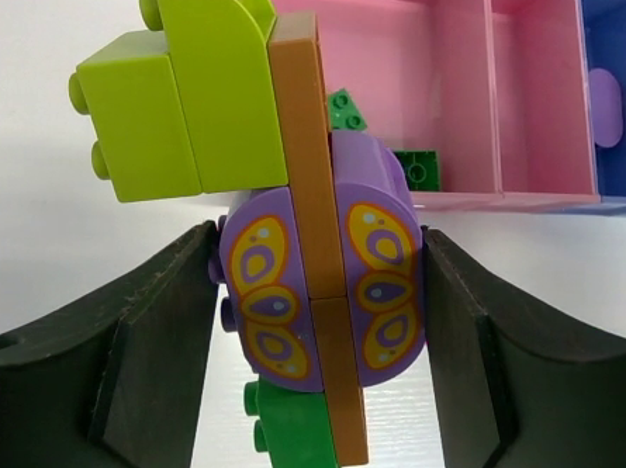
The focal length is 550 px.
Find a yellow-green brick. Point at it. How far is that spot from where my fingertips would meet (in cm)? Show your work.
Where the fingertips would meet: at (319, 239), depth ≈ 14.9 cm
Yellow-green brick: at (124, 86), depth ≈ 11.1 cm
Ahead = object depth - fingertip depth = 11.1 - 14.9 = -3.8 cm
Right of the fingertips ≈ -3.8 cm
Down from the fingertips ≈ -3.6 cm
Distance = sqrt(ahead^2 + right^2 + down^2) = sqrt((-3.8)^2 + (-3.8)^2 + (-3.6)^2) = 6.5 cm
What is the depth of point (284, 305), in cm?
13.2
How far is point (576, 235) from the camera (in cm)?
43.6
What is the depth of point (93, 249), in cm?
33.0
